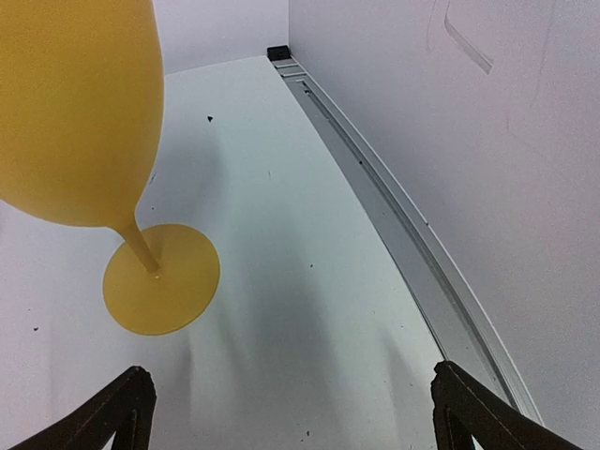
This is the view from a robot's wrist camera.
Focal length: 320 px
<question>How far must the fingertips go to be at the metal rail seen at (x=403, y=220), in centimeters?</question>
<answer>About 16.5 centimeters.</answer>
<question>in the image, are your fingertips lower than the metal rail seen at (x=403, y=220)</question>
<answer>Yes.</answer>
